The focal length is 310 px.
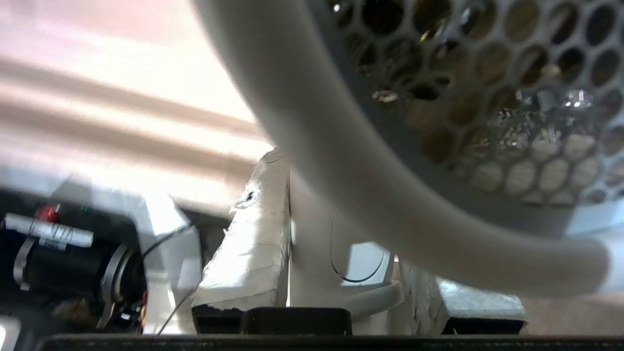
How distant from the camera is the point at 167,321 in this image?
52.6 centimetres

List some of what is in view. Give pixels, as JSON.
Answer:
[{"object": "hair dryer", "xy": [341, 161]}]

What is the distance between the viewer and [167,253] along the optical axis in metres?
0.489

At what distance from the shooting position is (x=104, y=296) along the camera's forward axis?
54.0 cm

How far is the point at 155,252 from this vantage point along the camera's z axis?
0.488 m

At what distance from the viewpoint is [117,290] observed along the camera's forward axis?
21.69 inches

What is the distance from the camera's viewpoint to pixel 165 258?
49.2 cm
